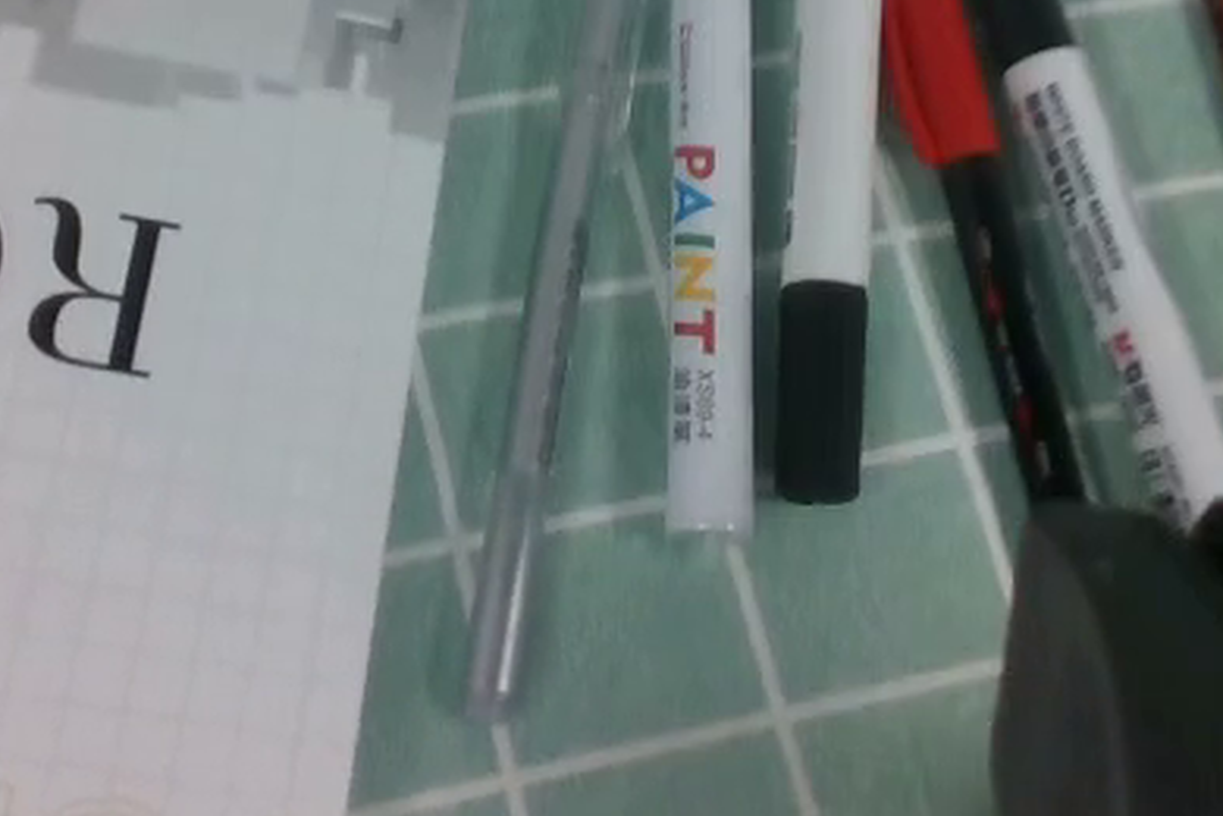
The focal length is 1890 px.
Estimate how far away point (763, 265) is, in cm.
34.9
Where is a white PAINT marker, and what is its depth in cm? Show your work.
Pixel: (710, 174)
Opposite edges: (672, 163), (751, 163)
Span in pixels = 751 − 672 = 79 px
True span ≈ 1.4 cm
Distance from the camera = focal length × true span / span in pixels = 1890 × 1.4 / 79 = 33.5 cm
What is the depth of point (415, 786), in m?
0.308
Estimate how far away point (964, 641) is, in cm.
32.9
